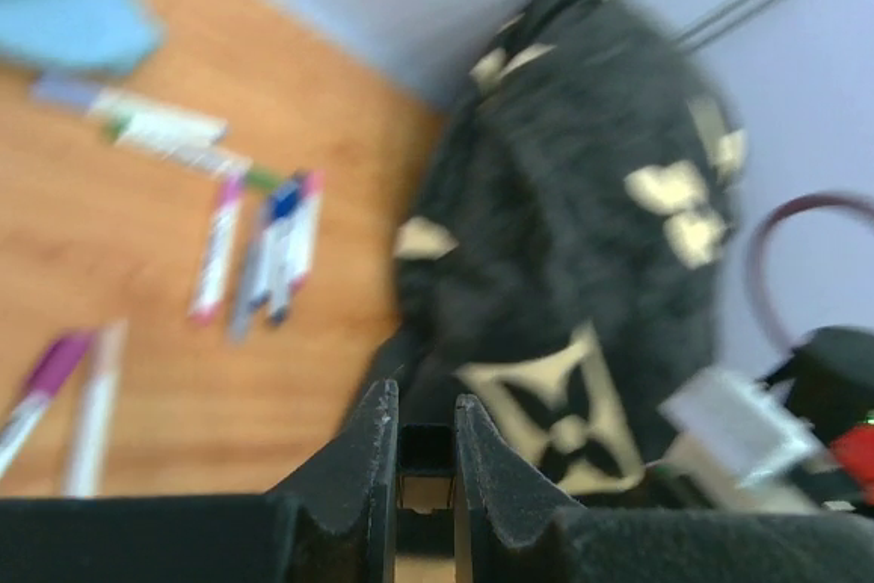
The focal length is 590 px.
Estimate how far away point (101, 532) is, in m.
0.03
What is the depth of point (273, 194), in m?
0.45
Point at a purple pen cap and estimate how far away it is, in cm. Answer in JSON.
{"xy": [62, 357], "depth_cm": 27.4}
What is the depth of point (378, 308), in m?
0.51
